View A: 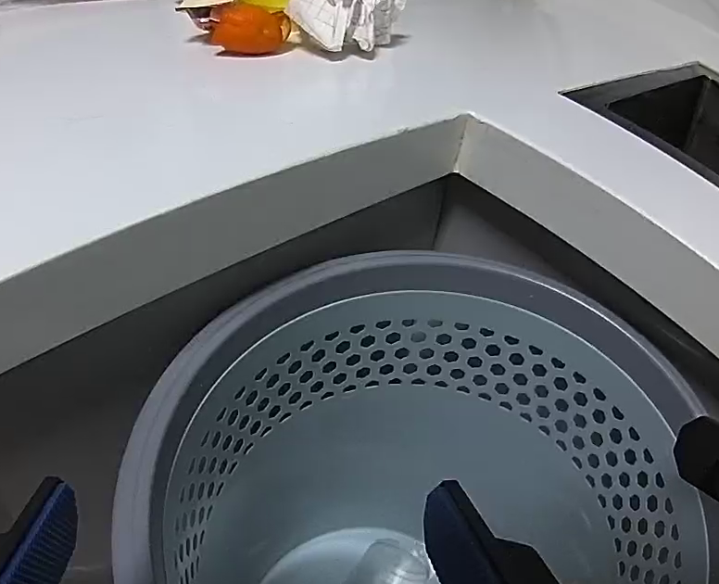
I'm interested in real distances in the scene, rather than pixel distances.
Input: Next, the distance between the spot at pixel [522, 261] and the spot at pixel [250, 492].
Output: About 205 millimeters apart.
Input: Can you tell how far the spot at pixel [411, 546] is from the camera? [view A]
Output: That's 409 millimeters.
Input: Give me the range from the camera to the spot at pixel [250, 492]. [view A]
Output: Estimated at 307 millimeters.
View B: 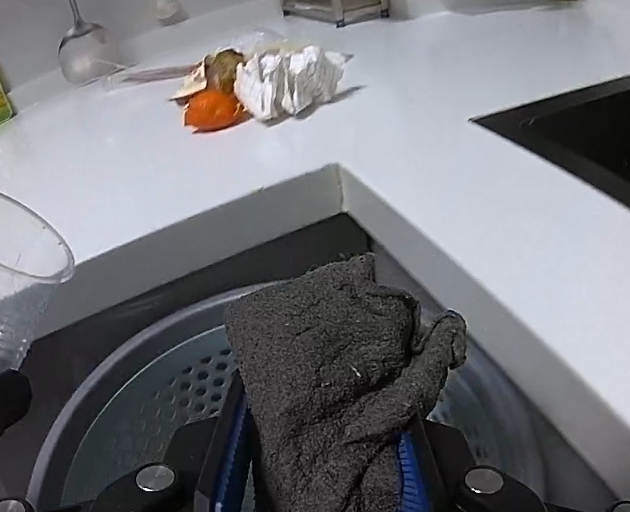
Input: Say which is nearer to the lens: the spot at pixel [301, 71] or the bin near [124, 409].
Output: The bin near [124, 409], by the look of it.
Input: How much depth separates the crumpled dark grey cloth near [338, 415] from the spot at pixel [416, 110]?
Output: The spot at pixel [416, 110] is 232 millimeters farther back.
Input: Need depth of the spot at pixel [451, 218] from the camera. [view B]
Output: 223 millimeters, roughly.
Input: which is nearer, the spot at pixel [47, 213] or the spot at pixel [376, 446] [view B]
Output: The spot at pixel [376, 446] is nearer the lens.
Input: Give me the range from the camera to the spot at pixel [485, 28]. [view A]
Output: Roughly 441 millimeters.
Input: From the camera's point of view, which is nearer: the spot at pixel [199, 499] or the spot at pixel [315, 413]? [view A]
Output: The nearer one is the spot at pixel [199, 499].
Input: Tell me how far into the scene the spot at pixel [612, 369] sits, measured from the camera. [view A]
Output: Close to 276 millimeters.
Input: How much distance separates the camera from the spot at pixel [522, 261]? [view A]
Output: 320 millimeters.
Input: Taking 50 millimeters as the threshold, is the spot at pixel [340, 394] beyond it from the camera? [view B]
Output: yes
